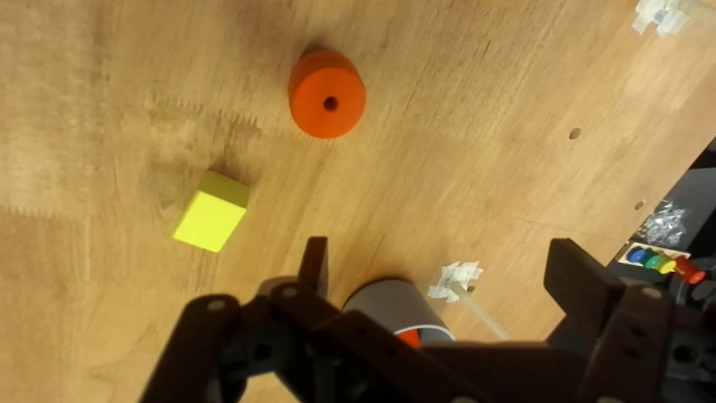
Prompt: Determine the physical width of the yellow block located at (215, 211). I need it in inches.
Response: 1.1 inches, roughly.

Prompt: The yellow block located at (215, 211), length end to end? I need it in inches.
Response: Estimated 1.7 inches.

